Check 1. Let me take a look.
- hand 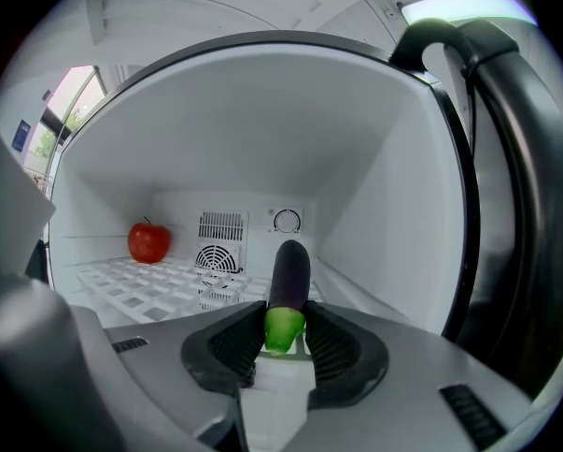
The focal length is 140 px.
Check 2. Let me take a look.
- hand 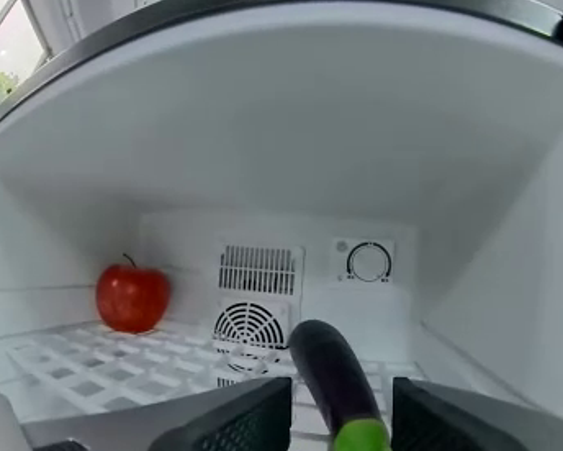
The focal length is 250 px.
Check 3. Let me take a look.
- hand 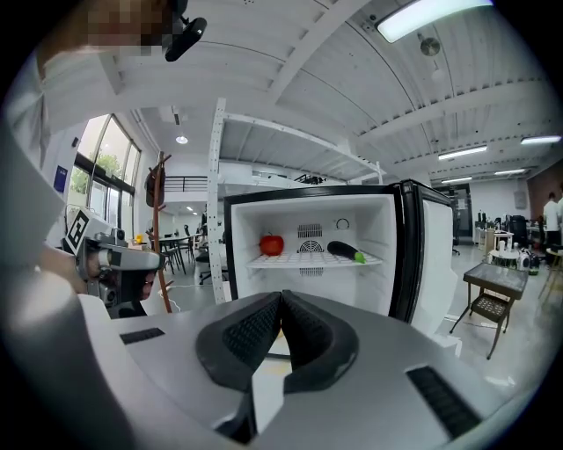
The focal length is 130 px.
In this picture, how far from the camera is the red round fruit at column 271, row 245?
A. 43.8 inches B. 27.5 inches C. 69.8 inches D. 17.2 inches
D. 17.2 inches

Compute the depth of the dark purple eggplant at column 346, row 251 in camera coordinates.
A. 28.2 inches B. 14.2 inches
B. 14.2 inches

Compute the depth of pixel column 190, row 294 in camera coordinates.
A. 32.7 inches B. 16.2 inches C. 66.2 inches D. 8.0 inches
C. 66.2 inches

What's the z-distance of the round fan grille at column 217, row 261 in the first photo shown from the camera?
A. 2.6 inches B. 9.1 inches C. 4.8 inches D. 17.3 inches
B. 9.1 inches

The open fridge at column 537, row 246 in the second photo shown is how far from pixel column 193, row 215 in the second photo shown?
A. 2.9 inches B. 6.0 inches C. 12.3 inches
C. 12.3 inches

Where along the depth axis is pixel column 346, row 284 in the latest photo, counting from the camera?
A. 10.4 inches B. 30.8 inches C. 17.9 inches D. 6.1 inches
C. 17.9 inches

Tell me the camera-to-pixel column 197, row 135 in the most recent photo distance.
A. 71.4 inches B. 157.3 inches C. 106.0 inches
B. 157.3 inches

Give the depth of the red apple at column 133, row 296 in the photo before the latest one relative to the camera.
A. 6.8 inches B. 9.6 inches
B. 9.6 inches

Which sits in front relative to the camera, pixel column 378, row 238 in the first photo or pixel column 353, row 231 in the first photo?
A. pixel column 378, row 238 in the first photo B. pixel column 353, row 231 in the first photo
A. pixel column 378, row 238 in the first photo

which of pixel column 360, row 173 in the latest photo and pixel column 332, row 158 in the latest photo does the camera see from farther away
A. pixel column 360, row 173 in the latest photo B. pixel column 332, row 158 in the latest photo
A. pixel column 360, row 173 in the latest photo

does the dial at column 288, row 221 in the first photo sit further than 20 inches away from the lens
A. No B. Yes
A. No

